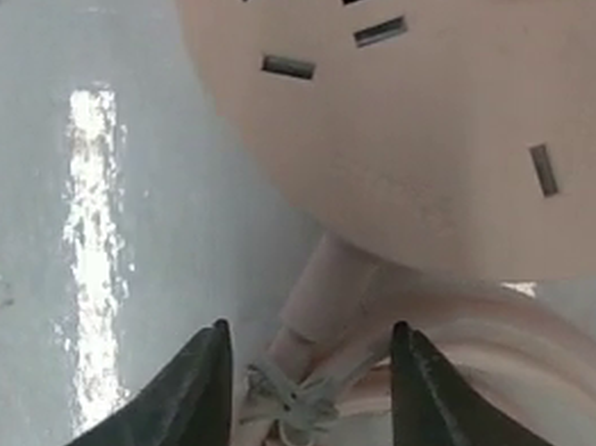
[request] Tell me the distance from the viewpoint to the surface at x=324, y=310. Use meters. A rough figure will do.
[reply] approx. 0.15 meters
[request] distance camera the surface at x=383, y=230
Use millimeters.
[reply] approx. 131 millimeters
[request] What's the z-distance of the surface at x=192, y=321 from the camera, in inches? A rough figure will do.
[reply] approx. 6 inches
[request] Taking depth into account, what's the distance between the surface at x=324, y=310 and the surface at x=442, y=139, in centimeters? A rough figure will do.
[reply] approx. 4 centimeters
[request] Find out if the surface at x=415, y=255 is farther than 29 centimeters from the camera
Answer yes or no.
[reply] no
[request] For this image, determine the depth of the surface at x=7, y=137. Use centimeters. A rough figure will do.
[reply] approx. 16 centimeters
